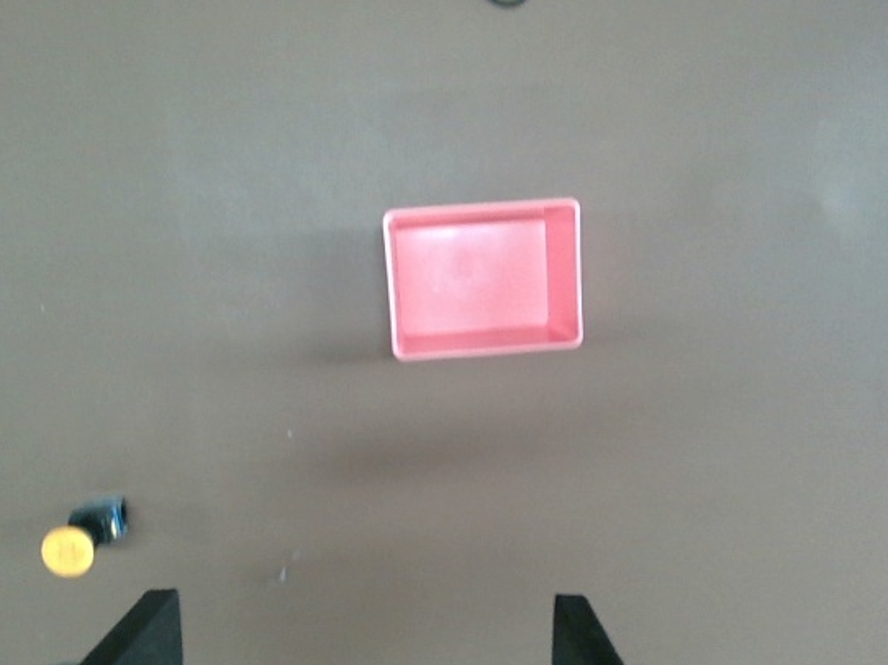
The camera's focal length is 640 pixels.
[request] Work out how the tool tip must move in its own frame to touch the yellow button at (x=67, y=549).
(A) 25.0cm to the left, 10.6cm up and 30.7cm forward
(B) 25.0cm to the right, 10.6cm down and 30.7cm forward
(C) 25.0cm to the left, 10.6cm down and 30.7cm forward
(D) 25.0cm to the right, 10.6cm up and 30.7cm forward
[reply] (C) 25.0cm to the left, 10.6cm down and 30.7cm forward
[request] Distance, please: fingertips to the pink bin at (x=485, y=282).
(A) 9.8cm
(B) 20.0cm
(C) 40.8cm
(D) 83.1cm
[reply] (C) 40.8cm
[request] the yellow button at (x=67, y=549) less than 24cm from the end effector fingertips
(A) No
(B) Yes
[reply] (A) No
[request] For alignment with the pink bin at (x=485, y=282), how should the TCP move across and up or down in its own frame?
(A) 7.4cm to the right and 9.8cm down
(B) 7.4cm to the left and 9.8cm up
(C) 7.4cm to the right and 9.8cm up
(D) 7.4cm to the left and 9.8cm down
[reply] (C) 7.4cm to the right and 9.8cm up
